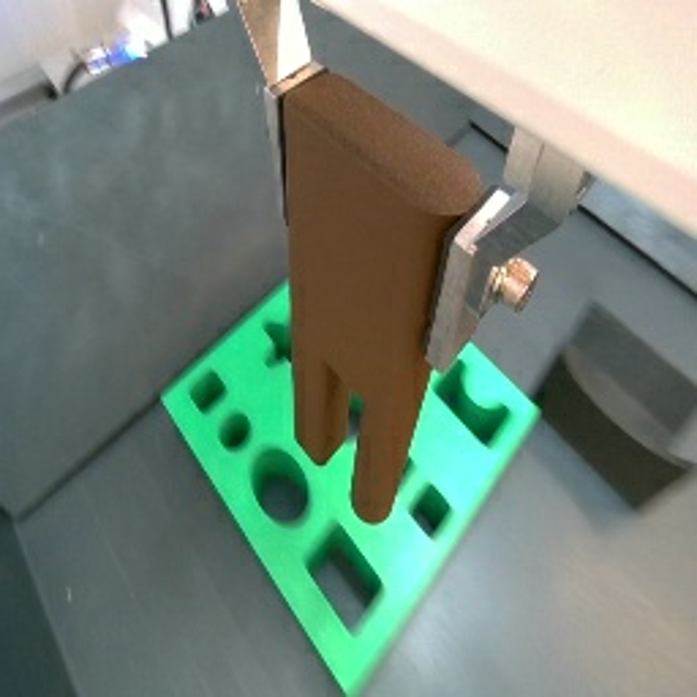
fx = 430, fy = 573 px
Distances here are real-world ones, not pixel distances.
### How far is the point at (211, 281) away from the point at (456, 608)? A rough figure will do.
That's roughly 33 cm.

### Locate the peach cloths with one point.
I can't spot any peach cloths.

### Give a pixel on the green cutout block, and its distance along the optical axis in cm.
(328, 505), 34 cm

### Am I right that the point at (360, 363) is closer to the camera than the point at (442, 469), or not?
yes

